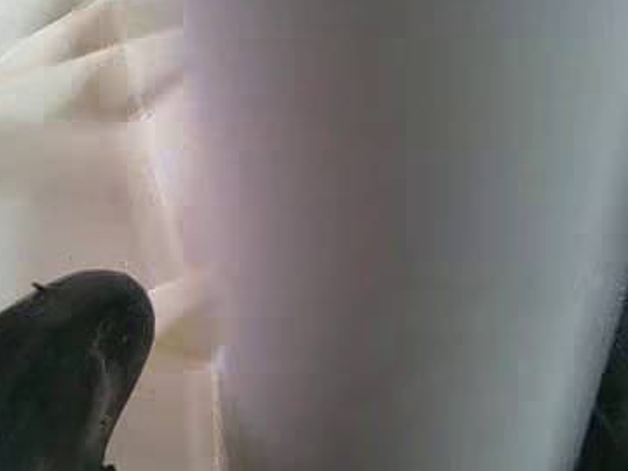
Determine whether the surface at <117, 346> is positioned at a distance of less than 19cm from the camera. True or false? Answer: True
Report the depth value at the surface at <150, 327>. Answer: 9.6cm
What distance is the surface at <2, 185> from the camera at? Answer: 24.6cm
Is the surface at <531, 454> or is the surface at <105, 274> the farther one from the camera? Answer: The surface at <105, 274>
